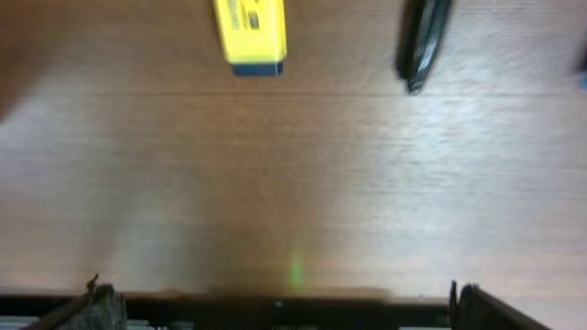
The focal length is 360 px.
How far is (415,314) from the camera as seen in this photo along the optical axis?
13.88 inches

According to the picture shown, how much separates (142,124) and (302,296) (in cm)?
22.3

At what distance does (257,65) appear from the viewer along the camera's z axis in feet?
0.477

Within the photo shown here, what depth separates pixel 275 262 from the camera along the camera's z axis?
28.8 centimetres

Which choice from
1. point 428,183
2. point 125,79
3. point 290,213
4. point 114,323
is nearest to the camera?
point 114,323

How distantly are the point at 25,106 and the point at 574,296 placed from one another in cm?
43.2

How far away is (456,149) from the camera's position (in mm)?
193

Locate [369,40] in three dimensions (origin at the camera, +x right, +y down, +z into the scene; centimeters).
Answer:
(3.2, -5.3, 15.1)

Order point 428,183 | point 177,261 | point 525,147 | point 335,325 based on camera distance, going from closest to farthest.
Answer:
point 525,147, point 428,183, point 177,261, point 335,325

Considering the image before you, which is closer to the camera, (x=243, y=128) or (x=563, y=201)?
(x=243, y=128)

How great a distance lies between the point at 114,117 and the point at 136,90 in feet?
0.082

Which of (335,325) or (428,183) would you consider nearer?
(428,183)

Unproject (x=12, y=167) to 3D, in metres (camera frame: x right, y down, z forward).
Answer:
(-0.175, 0.001, 0.218)

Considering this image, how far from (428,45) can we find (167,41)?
10.9 cm

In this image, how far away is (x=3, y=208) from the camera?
0.821 feet

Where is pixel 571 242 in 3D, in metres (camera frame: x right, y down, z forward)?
(0.198, 0.056, 0.253)

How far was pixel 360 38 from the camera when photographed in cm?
15.1

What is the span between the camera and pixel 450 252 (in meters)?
0.268

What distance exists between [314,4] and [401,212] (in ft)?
0.481

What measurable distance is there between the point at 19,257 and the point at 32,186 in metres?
0.116

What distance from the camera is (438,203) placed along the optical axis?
0.227 m

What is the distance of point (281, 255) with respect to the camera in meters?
0.280

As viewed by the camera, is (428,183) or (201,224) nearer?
(428,183)
